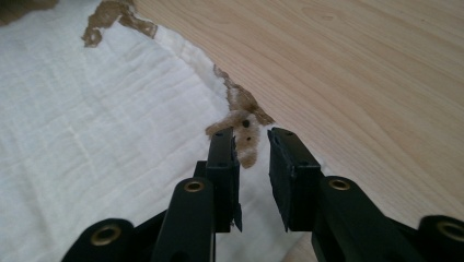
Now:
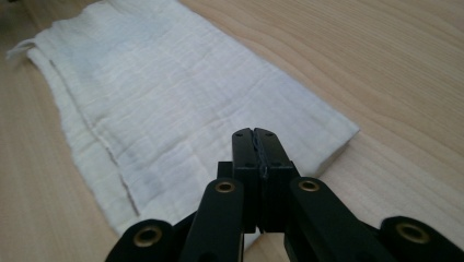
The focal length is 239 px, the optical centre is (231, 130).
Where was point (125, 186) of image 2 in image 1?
out of view
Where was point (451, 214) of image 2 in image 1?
out of view
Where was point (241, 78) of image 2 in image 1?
[99, 206]
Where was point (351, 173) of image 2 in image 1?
out of view
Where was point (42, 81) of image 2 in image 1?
out of view
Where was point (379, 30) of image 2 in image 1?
[291, 124]
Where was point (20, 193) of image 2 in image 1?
out of view
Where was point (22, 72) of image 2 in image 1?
out of view
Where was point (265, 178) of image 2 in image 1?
on the gripper
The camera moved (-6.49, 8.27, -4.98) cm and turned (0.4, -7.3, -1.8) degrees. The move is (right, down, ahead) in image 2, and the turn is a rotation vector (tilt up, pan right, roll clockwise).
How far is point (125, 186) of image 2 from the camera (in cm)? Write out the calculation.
Same point in image 1: out of view, so can't triangulate
Estimated depth ≈ 15.5 cm
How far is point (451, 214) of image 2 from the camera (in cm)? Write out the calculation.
Same point in image 1: out of view, so can't triangulate
Estimated depth ≈ 12.4 cm
